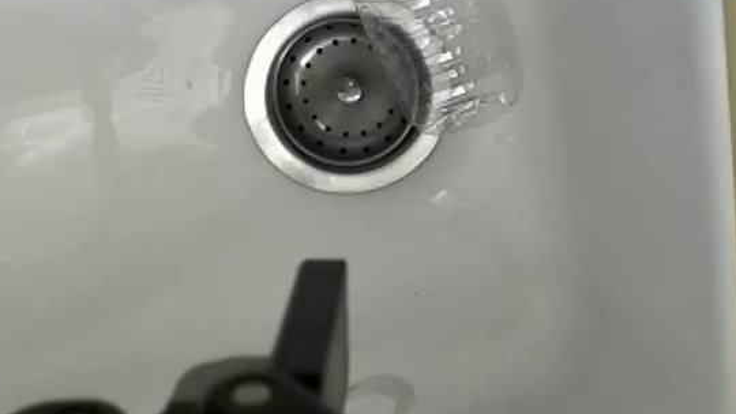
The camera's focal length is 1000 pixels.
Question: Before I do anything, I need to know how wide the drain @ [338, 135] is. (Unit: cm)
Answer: Approximately 8.8 centimetres.

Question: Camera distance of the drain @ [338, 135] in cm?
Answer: Approximately 50.1 centimetres.

